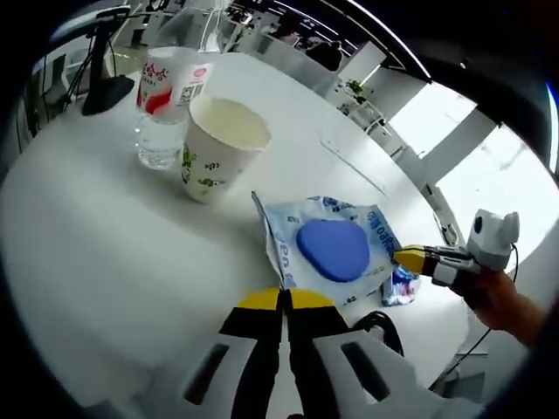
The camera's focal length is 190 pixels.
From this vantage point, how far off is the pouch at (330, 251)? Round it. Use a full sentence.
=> The pouch at (330, 251) is at a depth of 0.19 meters.
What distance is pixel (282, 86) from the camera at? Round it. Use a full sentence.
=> Pixel (282, 86) sits 0.56 meters from the camera.
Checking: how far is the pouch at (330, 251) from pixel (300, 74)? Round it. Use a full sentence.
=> The pouch at (330, 251) and pixel (300, 74) sit about 0.99 meters from each other.
